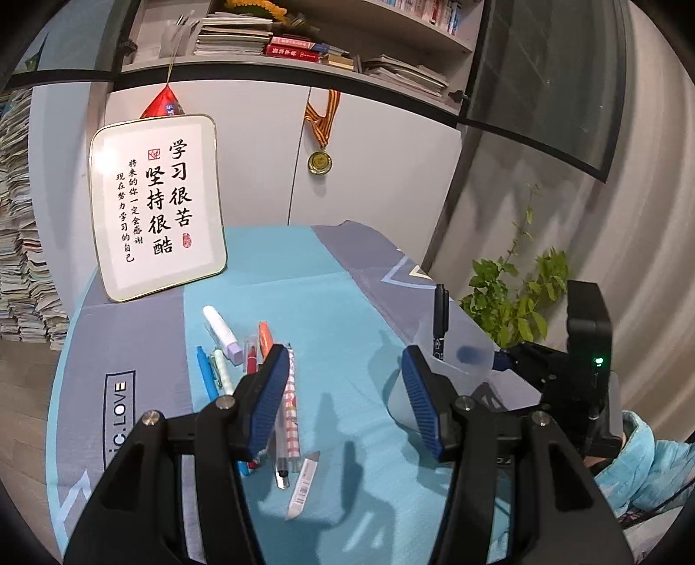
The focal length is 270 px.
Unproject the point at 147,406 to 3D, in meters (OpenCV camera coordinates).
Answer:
(-0.185, 0.112, 0.172)

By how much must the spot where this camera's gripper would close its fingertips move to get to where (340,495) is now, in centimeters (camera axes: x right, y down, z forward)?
(-0.7, 13.1, 3.0)

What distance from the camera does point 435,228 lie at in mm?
947

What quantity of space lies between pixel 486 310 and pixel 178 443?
66.9 cm

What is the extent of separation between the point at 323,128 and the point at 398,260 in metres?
0.38

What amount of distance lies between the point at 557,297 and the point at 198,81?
105.4 centimetres

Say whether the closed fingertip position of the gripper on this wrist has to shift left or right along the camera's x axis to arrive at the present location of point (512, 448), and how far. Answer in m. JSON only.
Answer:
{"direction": "right", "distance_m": 0.053}

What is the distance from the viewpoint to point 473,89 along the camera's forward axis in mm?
627

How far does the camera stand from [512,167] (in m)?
0.67

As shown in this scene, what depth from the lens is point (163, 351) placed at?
22.7 centimetres

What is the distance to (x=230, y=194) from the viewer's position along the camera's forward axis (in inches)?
23.41

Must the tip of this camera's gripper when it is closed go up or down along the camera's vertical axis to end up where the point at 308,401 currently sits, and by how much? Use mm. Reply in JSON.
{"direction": "down", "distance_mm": 76}

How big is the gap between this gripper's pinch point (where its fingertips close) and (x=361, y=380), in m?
0.15

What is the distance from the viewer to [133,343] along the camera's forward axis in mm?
219

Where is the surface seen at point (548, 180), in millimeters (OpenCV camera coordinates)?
(580, -302, 570)

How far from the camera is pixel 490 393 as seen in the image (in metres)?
0.27

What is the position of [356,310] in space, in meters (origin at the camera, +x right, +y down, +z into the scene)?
(0.010, 0.035, 0.358)

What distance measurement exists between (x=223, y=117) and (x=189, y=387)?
56.3 cm

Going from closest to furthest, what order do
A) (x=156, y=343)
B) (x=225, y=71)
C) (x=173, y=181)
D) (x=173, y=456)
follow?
1. (x=173, y=456)
2. (x=156, y=343)
3. (x=173, y=181)
4. (x=225, y=71)

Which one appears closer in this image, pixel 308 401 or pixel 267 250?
pixel 308 401

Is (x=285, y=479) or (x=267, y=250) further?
(x=267, y=250)

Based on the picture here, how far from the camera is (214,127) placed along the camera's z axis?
300 millimetres

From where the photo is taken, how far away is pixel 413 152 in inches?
28.23

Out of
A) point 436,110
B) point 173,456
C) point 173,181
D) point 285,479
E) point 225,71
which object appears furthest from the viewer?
point 436,110

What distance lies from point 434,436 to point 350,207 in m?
0.74

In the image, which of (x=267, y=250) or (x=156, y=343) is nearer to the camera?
(x=156, y=343)

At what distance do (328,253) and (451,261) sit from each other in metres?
0.68
